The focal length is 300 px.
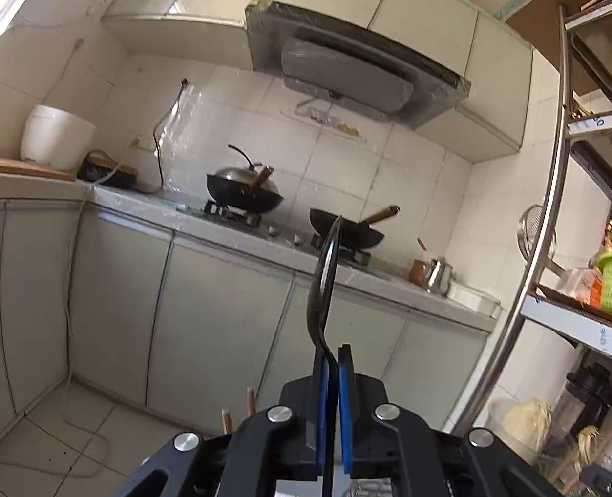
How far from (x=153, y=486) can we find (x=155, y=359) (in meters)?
0.998

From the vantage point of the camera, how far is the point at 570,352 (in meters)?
0.565

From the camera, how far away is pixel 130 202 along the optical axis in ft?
2.676

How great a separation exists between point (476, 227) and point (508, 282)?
1.285 ft

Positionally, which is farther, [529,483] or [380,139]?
[380,139]

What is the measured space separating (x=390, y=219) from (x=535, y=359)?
95.0 cm

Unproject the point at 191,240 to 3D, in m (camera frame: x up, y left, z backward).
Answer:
(0.028, 0.340, -0.851)

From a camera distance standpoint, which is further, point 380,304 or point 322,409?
point 380,304

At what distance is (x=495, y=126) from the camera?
103.7cm

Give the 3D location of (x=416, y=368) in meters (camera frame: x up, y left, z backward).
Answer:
(-0.419, -0.388, -0.946)

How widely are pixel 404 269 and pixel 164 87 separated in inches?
62.44

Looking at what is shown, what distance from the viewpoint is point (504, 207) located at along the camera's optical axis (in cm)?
109.4

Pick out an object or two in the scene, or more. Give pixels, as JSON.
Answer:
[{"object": "black spoon", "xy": [324, 279]}]

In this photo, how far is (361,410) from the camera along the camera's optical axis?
0.080 metres

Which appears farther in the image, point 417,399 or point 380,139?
point 380,139

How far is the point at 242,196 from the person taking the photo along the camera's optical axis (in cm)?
103.2

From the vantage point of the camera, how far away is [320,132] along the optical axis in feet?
4.577

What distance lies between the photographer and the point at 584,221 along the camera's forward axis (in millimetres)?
637
